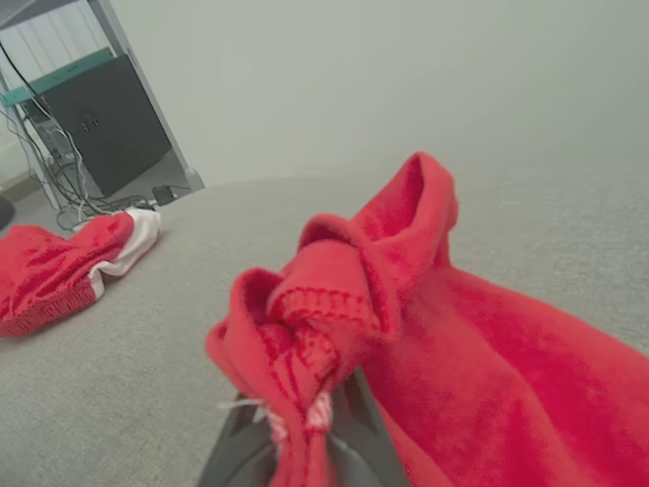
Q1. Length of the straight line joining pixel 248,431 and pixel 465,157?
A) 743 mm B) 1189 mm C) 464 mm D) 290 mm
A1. A)

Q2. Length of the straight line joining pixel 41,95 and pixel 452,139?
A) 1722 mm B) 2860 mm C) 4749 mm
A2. A)

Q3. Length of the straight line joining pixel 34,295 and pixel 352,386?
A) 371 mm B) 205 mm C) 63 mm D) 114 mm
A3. A)

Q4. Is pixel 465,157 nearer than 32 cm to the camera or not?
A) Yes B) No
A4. B)

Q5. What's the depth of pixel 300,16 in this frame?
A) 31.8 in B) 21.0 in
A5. A)

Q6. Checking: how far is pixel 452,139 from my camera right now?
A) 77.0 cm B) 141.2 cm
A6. A)

